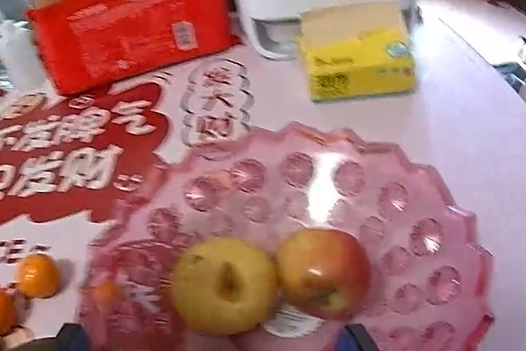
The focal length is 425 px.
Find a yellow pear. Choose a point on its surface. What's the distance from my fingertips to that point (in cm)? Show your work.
Where the fingertips would meet: pixel (216, 334), depth ≈ 12.9 cm
Yellow pear: pixel (226, 285), depth ≈ 27.7 cm
Ahead = object depth - fingertip depth = 27.7 - 12.9 = 14.8 cm
Right of the fingertips ≈ 0.8 cm
Down from the fingertips ≈ 0.8 cm
Straight-line distance = sqrt(ahead^2 + right^2 + down^2) = sqrt(14.8^2 + 0.8^2 + 0.8^2) = 14.8 cm
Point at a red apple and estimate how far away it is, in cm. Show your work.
Position in the image: (324, 272)
Edges: (277, 273), (370, 273)
Apparent span = 370 - 277 = 93 px
Physical span ≈ 6.2 cm
Distance from the camera = focal length * physical span / apparent span = 425 * 6.2 / 93 = 28.3 cm
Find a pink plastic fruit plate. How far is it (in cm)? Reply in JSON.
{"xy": [434, 226], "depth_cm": 27.9}
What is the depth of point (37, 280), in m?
0.347
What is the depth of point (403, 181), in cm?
30.6
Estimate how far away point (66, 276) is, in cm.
37.8
